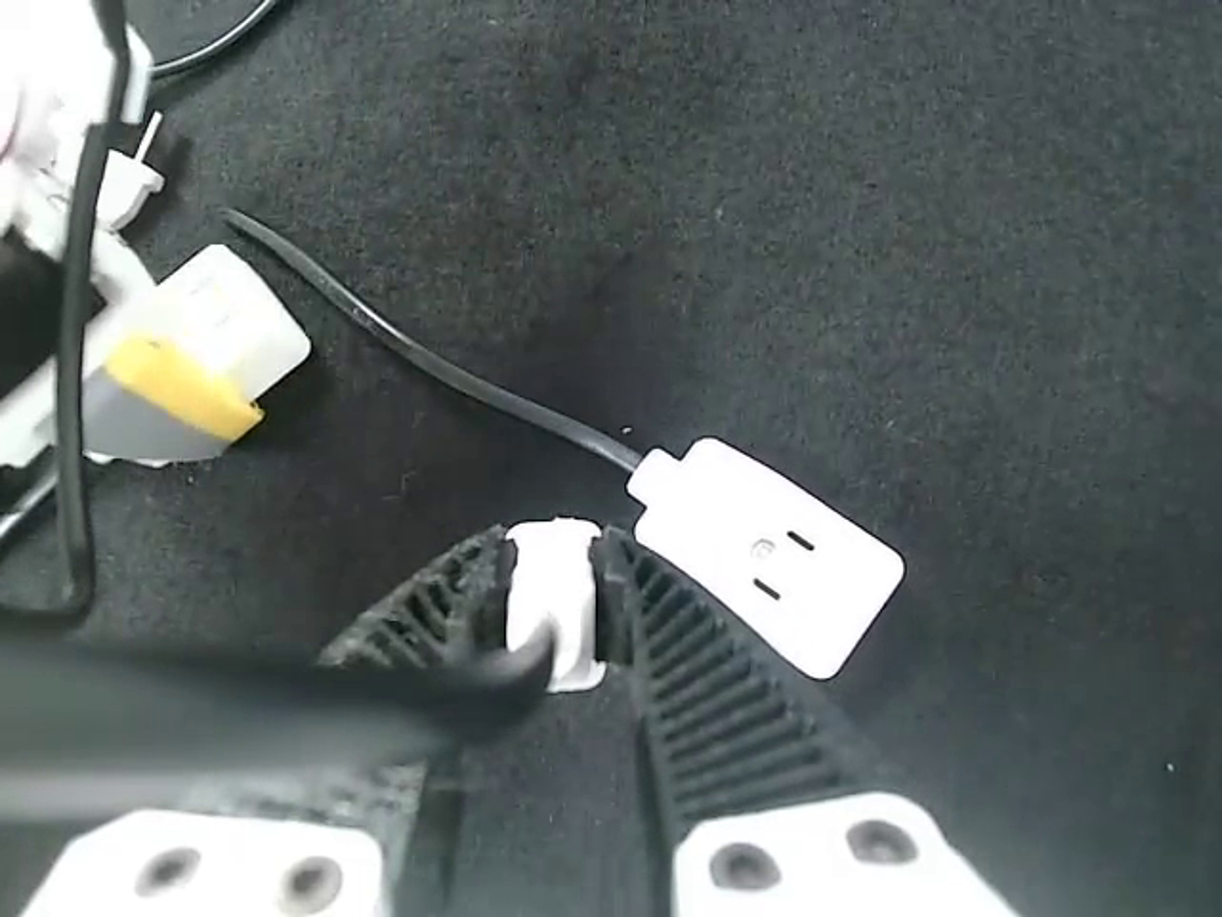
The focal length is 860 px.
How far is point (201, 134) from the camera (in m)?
0.230
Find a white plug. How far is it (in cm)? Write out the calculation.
Pixel: (808, 577)
Edge pixels: (640, 468), (870, 626)
Size in pixels = √((870 - 640)² + (626 - 468)²) = 279 px
True size ≈ 5.5 cm
Depth = focal length · true size / size in pixels = 860 · 5.5 / 279 = 17.0 cm
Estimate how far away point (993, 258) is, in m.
0.196
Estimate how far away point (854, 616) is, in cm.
16.8
